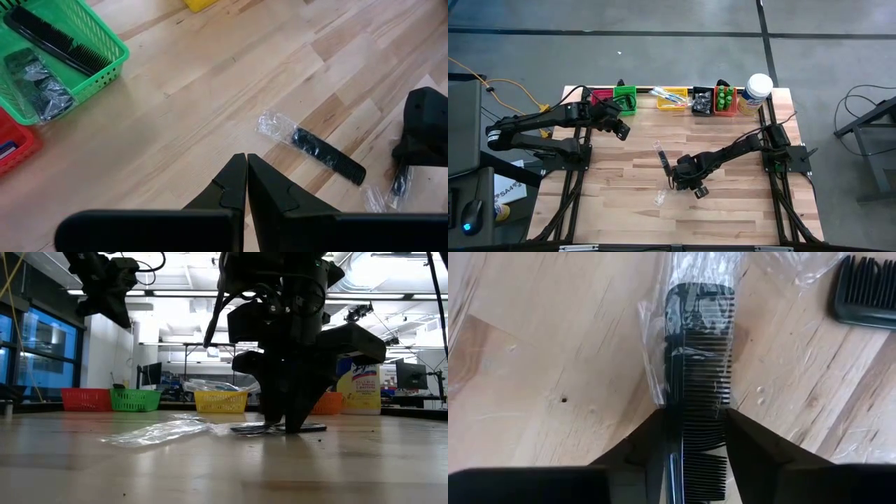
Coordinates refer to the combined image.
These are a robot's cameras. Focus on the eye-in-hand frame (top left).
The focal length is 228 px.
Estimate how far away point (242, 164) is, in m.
0.092
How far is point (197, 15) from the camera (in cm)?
31.6
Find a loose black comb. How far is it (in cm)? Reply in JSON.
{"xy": [52, 38], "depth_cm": 25.4}
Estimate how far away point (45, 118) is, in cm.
19.3
